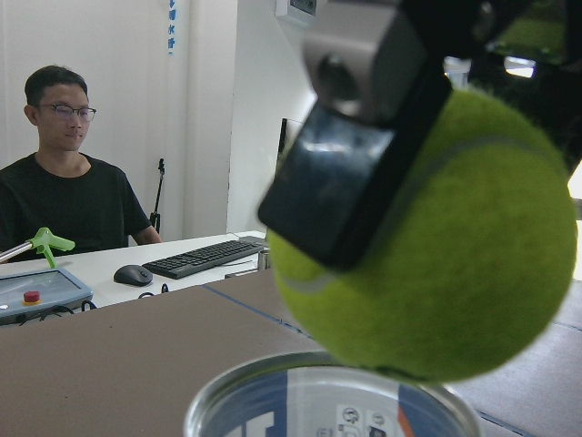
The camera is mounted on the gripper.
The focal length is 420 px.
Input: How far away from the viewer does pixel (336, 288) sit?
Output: 3.2 inches
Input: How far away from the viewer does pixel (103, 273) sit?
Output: 45.9 inches
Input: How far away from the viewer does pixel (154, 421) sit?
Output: 16.7 inches
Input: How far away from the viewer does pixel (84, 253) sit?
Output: 53.0 inches
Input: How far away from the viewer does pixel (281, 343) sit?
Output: 24.1 inches
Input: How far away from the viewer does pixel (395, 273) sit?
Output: 2.9 inches
